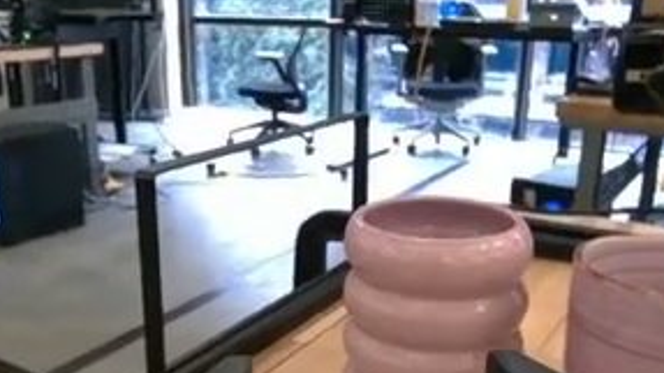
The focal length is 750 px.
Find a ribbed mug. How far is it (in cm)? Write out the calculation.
Location: (440, 320)
Edges: (347, 318), (520, 325)
Size in pixels = sqrt((520 - 347)^2 + (325 - 318)^2) = 173 px
True size: about 7.9 cm
Distance from the camera = focal length * true size / size in pixels = 750 * 7.9 / 173 = 34.2 cm
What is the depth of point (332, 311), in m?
0.610
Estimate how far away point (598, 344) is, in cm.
29.3
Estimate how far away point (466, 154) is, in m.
3.779
